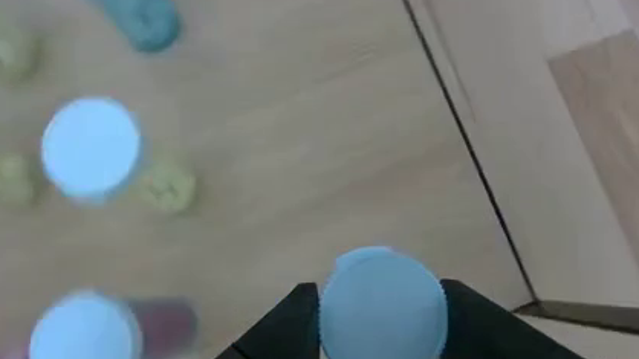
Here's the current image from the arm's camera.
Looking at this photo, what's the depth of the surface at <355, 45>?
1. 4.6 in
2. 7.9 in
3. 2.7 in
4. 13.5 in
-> 2. 7.9 in
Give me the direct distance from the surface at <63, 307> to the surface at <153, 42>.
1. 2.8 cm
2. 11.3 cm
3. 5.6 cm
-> 2. 11.3 cm
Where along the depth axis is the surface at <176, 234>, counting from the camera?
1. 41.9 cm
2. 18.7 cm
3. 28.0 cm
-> 2. 18.7 cm
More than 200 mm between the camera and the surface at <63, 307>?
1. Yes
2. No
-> 2. No
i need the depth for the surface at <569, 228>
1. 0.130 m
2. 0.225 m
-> 2. 0.225 m
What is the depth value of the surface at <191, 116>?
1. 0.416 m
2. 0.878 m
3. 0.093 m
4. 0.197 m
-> 4. 0.197 m
